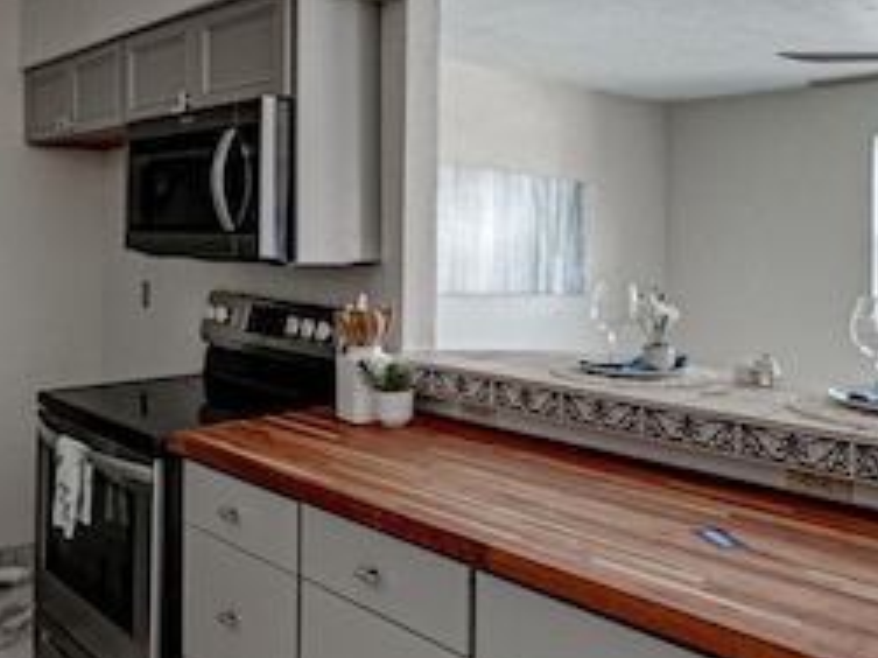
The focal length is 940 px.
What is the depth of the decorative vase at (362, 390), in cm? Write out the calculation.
Opposite edges: (362, 347), (362, 425)
Real span ≈ 19.7 cm
Span in the image = 425 - 347 = 78 px
Distance = focal length · real span / span in the image = 940 · 19.7 / 78 = 237.4 cm
